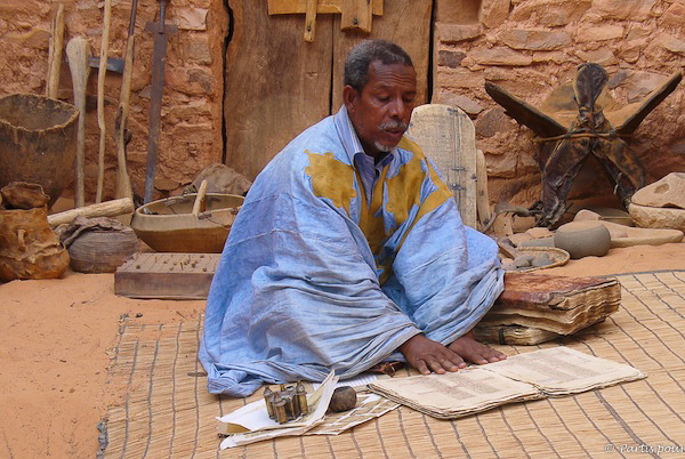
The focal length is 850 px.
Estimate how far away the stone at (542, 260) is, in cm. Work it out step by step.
Edge pixels: (531, 263), (552, 259)
True size ≈ 11.8 cm
Size in pixels = √((552 - 531)² + (263 - 259)²) = 21 px
Distance from the camera = focal length · true size / size in pixels = 850 · 11.8 / 21 = 477.6 cm
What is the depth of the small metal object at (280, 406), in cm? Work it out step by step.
Edge pixels: (279, 393), (284, 423)
True size ≈ 8.5 cm
Size in pixels = √((284 - 279)² + (423 - 393)²) = 30 px
Distance from the camera = focal length · true size / size in pixels = 850 · 8.5 / 30 = 240.8 cm
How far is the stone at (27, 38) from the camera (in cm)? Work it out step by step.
Edge pixels: (6, 34), (49, 40)
True size ≈ 29.6 cm
Size in pixels = √((49 - 6)² + (40 - 34)²) = 43 px
Distance from the camera = focal length · true size / size in pixels = 850 · 29.6 / 43 = 585.1 cm
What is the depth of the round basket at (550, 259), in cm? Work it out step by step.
Edge pixels: (515, 258), (569, 255)
True size ≈ 30.1 cm
Size in pixels = √((569 - 515)² + (258 - 255)²) = 54 px
Distance from the camera = focal length · true size / size in pixels = 850 · 30.1 / 54 = 473.8 cm
